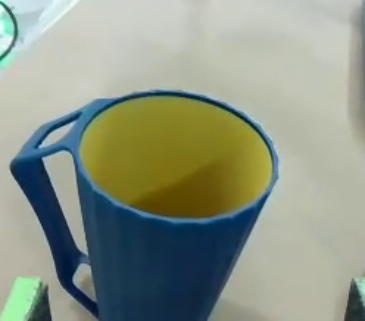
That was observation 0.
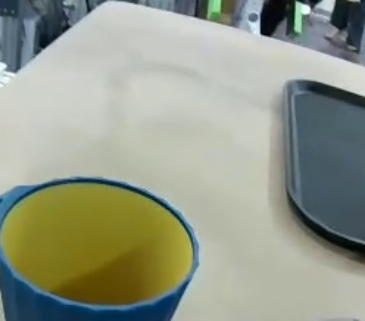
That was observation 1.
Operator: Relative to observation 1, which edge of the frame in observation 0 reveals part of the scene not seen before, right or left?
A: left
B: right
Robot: A
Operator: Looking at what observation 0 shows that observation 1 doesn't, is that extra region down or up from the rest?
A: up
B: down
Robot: B
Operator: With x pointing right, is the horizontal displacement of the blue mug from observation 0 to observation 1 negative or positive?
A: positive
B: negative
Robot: B
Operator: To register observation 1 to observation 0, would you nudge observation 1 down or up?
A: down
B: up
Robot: B
